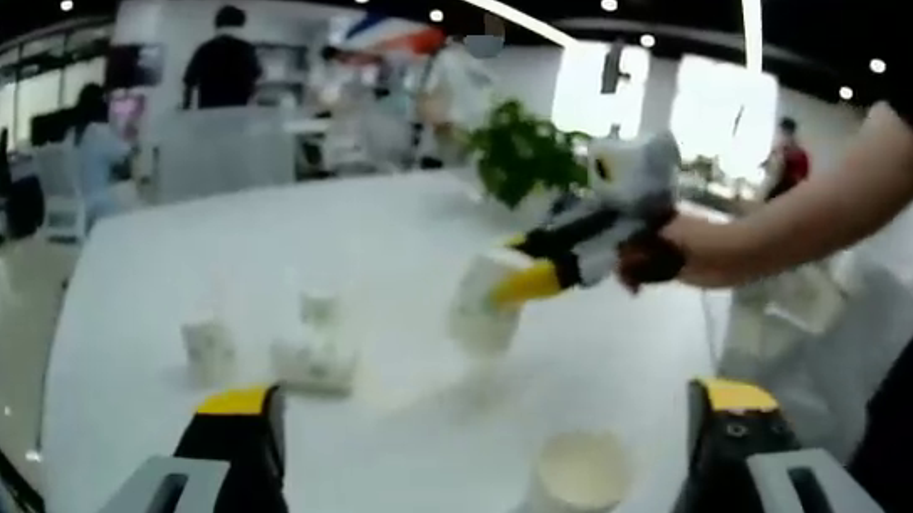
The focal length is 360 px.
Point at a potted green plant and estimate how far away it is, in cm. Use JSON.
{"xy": [527, 158], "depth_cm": 80.2}
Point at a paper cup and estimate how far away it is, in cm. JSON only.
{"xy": [579, 480], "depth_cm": 18.5}
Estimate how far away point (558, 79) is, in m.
5.350
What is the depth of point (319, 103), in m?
4.089
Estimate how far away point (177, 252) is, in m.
0.519
